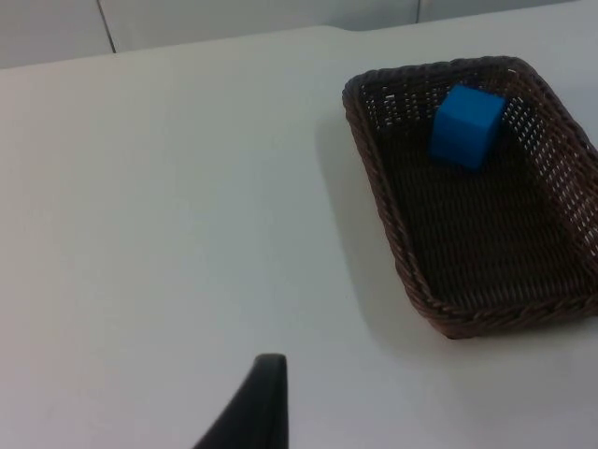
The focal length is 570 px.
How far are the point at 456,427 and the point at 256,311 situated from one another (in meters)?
0.174

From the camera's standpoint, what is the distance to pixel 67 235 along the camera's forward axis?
1.728 ft

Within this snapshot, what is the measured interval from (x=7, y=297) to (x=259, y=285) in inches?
8.25

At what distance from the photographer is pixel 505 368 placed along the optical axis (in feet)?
1.412

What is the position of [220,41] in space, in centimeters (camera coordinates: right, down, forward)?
(-10.4, -24.6, 73.5)

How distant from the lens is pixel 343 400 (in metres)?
0.417

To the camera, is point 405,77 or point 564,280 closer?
point 564,280

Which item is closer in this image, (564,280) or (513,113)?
(564,280)

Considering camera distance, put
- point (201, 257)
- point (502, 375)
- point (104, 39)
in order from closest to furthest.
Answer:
point (502, 375) → point (201, 257) → point (104, 39)

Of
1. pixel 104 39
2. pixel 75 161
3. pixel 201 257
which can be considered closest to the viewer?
pixel 201 257

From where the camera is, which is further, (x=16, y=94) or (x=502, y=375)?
(x=16, y=94)

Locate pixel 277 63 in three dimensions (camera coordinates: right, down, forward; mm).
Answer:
(-30, -209, 700)

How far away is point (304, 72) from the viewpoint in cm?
68.6

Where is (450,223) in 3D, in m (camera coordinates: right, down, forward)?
(0.132, -0.010, 0.511)

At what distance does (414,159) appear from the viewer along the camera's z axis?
566mm

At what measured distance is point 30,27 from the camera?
67.5cm

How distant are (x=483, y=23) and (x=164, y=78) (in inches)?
16.18

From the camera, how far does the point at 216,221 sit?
0.533m

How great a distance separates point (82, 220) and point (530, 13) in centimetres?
61.6

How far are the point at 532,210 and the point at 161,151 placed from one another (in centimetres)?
36.8

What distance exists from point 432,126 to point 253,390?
20.07 inches

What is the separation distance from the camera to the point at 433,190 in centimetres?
53.8

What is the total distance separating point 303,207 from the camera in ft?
1.777
